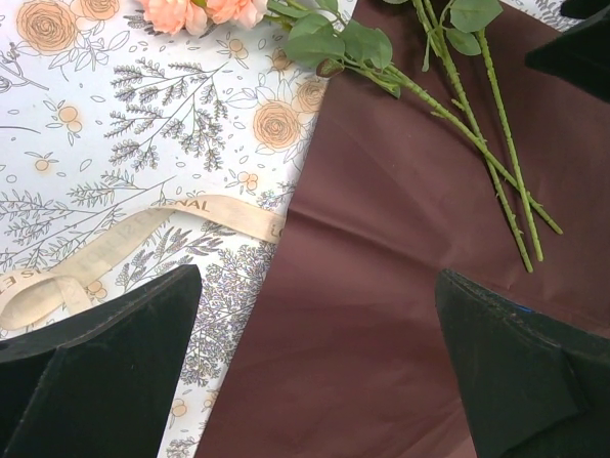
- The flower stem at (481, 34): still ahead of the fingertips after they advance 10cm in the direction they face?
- yes
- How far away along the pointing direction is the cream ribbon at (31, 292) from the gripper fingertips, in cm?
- 6.6cm
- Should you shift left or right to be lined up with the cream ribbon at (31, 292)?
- left
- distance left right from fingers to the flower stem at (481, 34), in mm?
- right: 141mm
